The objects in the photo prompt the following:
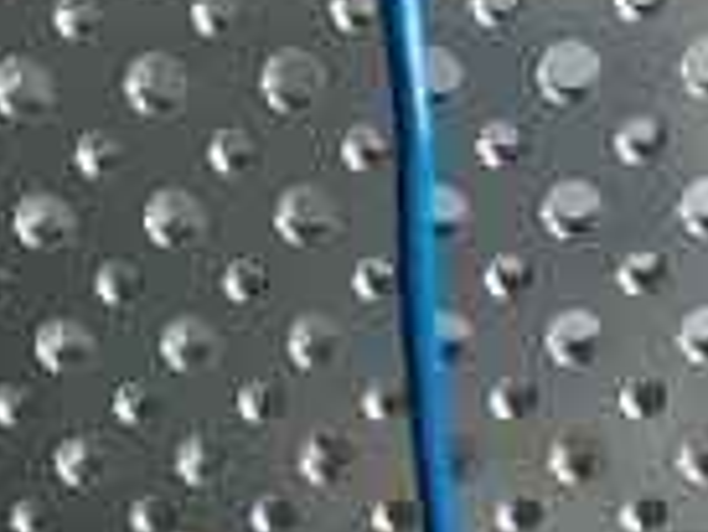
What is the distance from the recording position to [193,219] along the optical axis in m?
0.243

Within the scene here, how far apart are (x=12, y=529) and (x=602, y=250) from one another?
0.355ft

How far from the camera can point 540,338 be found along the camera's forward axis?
0.772 feet

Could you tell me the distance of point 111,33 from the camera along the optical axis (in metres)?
0.232

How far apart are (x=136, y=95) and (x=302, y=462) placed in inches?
2.45

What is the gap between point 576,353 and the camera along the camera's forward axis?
0.781 feet

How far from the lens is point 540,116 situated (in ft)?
0.739

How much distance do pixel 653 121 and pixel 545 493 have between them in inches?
2.39

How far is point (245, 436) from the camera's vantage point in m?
0.248

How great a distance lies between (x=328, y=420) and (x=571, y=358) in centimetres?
4.0

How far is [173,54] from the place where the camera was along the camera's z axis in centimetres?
23.1

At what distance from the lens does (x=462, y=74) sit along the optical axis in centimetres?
22.6

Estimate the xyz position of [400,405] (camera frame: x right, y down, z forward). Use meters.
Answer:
(0.007, 0.022, 0.245)

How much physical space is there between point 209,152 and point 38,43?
2.8 cm

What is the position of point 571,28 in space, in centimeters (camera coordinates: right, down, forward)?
(3.1, -3.3, 22.1)

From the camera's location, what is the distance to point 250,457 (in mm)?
249

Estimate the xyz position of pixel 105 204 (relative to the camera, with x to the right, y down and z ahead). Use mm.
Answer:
(-37, -9, 239)
